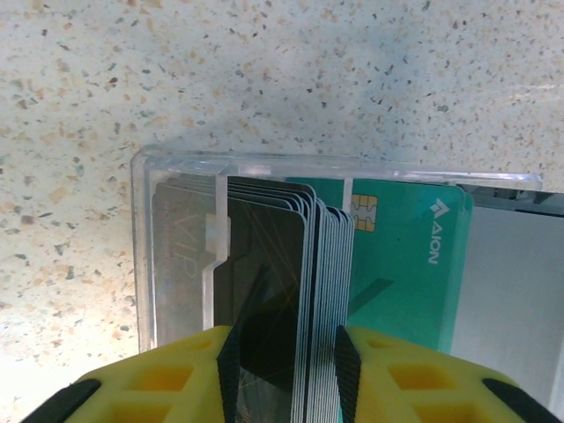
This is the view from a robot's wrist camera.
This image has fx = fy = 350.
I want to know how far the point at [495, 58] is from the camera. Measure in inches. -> 7.1 in
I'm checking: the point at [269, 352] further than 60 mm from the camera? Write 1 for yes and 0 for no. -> 1
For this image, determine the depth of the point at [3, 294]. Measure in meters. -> 0.106 m
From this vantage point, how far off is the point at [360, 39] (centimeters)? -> 14.3 cm
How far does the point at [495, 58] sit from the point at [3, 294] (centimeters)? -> 23.8 cm
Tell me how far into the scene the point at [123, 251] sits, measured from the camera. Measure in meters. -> 0.119 m
